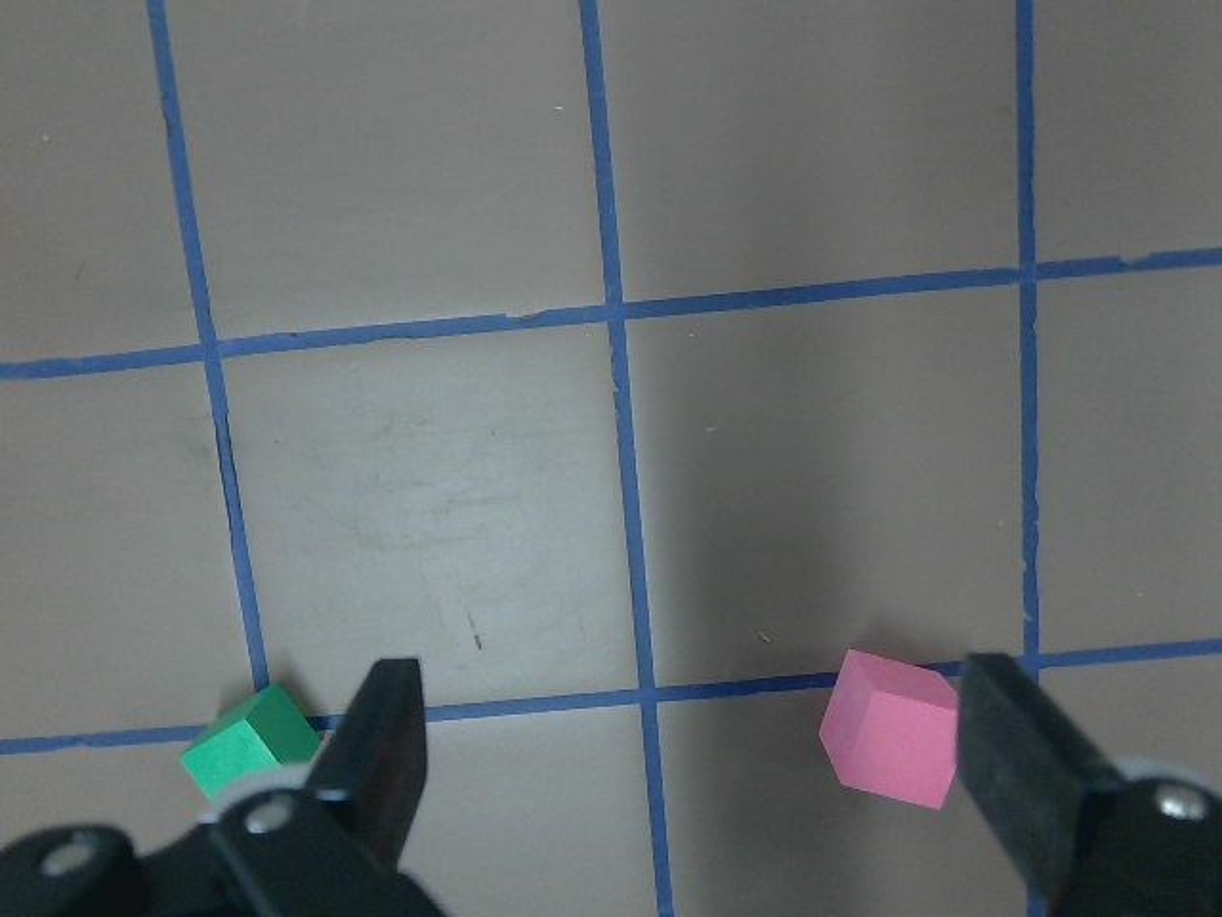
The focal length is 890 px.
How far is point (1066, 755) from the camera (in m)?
0.111
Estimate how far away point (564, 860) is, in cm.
57.8
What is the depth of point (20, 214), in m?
0.506
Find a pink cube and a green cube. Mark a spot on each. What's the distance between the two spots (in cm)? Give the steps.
Pink cube: pixel (892, 711), depth ~ 49.0 cm
Green cube: pixel (264, 734), depth ~ 51.7 cm
Difference in the image plane ~ 35.7 cm
Depth difference = 51.7 - 49.0 = 2.7 cm
Total distance = sqrt(difference in the image plane**2 + depth difference**2) = sqrt(35.7**2 + 2.7**2) = 35.8 cm
